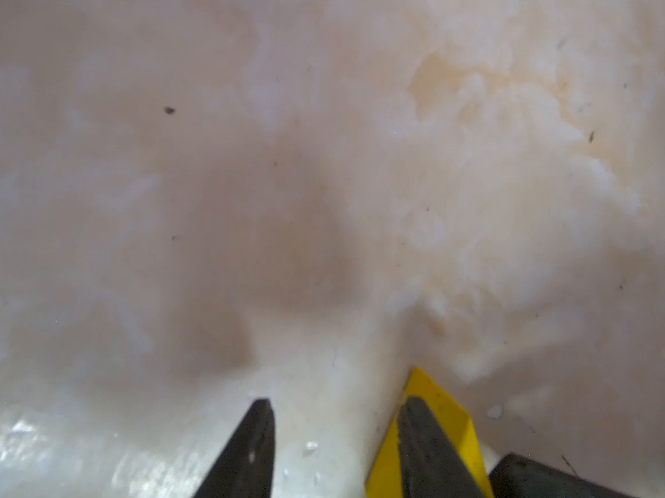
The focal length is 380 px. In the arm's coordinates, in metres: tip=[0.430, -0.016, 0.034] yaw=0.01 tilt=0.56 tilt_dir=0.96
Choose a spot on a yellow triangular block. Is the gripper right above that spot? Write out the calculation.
Yellow triangular block: pixel (463, 421)
Going straight down, the gripper lands at: (310, 382)
Offset right in the image ≈ 0.035 m
Offset up in the image ≈ -0.004 m
Image right, in the arm's axes = (cos(yaw), sin(yaw)) = (cos(0.01), sin(0.01)) = (1.000, 0.010)
Image up, in the arm's axes = (-sin(yaw), cos(yaw)) = (-0.010, 1.000)
Move = offset right × image right + offset up × image up = 0.035 × (1.000, 0.010) + (-0.004) × (-0.010, 1.000) = (0.035, -0.004) m
Target = tip + move = (0.430, -0.016) + (0.035, -0.004) = (0.465, -0.020) m
Length of the move = √(0.035² + (-0.004)²) = 0.035 m
Lined up (within 0.02 m)? 0.035 ≥ 0.02, so no
